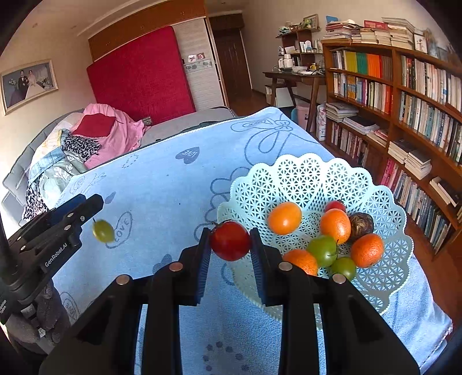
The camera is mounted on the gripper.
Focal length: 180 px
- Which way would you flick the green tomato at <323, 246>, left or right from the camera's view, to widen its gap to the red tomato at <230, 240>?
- Right.
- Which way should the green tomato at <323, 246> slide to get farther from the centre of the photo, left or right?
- Right.
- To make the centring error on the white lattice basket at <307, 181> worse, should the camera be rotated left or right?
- Left.
